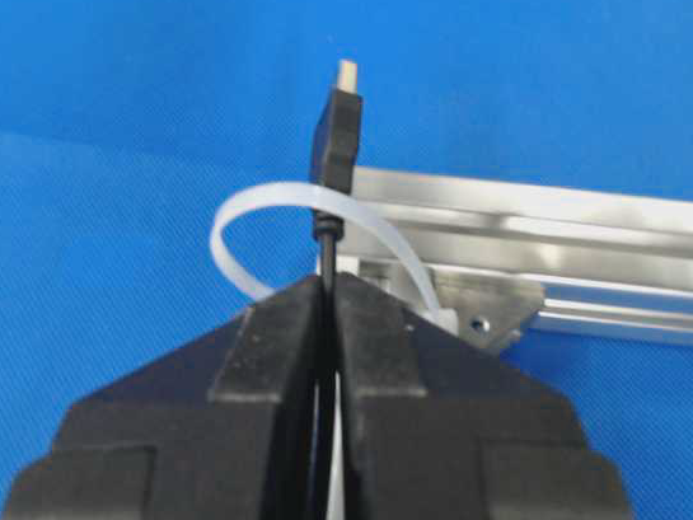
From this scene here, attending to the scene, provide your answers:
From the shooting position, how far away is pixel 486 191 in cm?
20.4

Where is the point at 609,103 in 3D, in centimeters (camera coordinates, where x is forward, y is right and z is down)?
(25.5, 8.1, -4.8)

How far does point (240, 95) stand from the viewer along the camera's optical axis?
9.85 inches

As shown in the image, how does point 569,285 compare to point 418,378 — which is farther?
point 569,285

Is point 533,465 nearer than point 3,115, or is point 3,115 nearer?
point 533,465

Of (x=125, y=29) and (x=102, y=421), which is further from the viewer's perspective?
(x=125, y=29)

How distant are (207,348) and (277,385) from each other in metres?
0.02

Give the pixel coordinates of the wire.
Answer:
(337, 150)

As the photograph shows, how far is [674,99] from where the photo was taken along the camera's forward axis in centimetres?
25.7

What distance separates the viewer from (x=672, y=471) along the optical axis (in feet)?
0.66

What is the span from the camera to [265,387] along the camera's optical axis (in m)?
0.10

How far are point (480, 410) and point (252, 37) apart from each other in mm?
198

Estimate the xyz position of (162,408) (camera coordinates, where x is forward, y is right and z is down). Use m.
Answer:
(0.089, -0.020, 0.016)

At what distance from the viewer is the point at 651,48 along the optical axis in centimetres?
26.7

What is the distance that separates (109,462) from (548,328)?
0.504 feet

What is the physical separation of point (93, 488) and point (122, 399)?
14 mm

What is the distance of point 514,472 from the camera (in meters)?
0.08

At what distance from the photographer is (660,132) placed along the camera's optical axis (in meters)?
0.25
